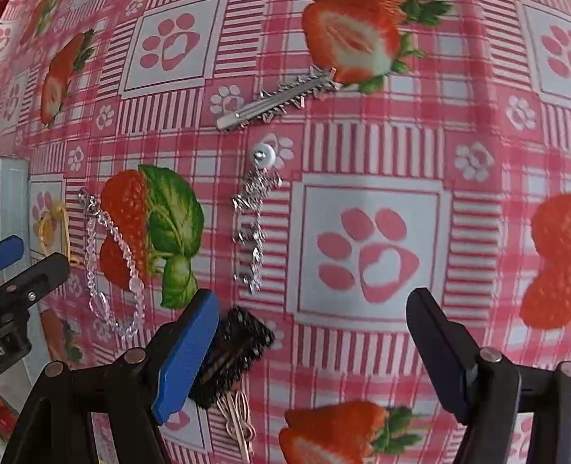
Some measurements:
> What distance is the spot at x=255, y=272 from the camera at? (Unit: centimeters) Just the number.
15.6
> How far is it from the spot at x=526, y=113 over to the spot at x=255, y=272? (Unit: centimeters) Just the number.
16.6
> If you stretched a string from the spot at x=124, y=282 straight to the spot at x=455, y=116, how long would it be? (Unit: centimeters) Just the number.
21.5
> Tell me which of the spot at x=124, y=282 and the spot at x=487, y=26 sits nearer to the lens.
spot at x=487, y=26
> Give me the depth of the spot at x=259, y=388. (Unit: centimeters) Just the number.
16.1
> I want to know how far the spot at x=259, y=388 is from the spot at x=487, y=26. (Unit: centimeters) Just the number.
24.4
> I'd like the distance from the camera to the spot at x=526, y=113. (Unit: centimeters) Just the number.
11.3
